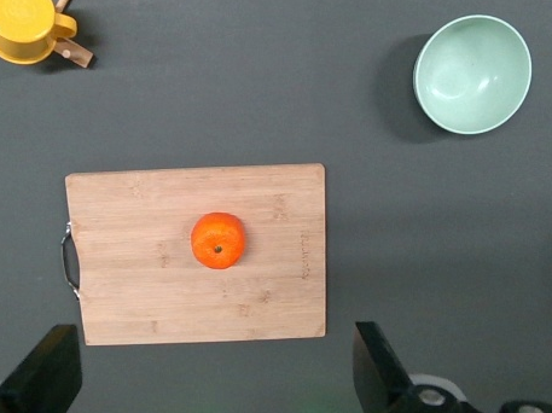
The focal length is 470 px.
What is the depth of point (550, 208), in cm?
62.2
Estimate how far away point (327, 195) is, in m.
0.615
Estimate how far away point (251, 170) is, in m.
0.595
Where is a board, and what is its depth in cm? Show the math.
Location: (135, 256)
Opposite edges: (79, 260), (325, 250)
Span in the image = √((325 − 79)² + (260 − 250)²) = 246 px
Physical span ≈ 32.4 cm
Depth = focal length × physical span / span in the image = 470 × 32.4 / 246 = 61.9 cm
